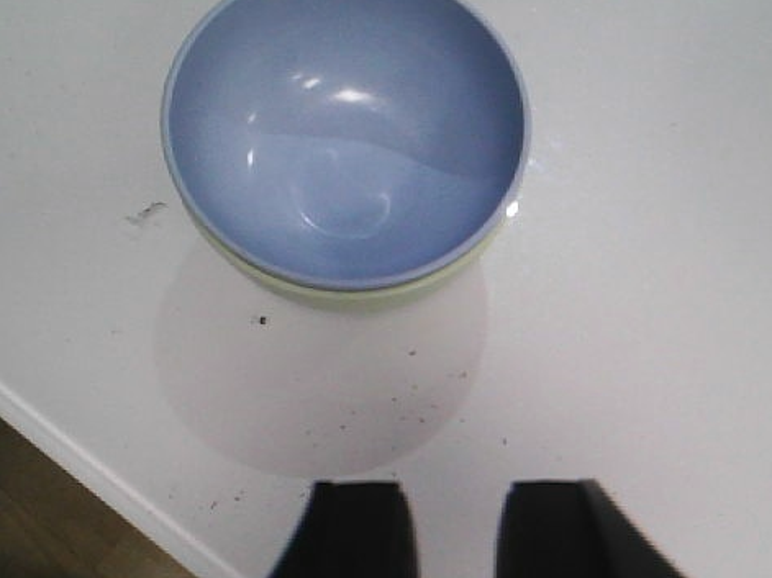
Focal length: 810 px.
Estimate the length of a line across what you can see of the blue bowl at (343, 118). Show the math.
True size: about 13.4 cm
Edge pixels: (163, 128), (526, 128)
Apparent size = 526 - 163 = 363 px
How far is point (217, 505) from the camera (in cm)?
31.1
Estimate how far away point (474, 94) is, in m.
0.334
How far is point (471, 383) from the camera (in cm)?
33.7
